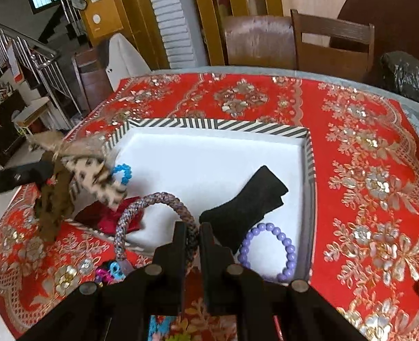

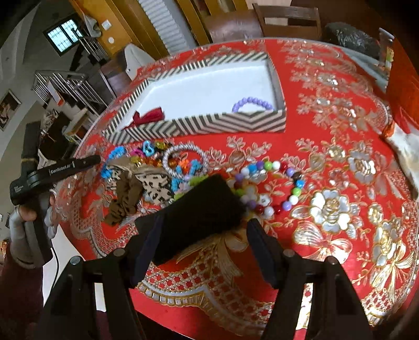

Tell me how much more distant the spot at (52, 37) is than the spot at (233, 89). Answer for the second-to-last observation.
Approximately 215.4 centimeters

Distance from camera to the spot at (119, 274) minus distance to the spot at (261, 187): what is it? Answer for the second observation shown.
Approximately -10.3 centimeters

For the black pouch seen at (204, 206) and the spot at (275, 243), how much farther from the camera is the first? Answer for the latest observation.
Approximately 6.0 centimeters

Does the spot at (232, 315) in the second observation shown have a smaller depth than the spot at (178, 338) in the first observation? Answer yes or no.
Yes

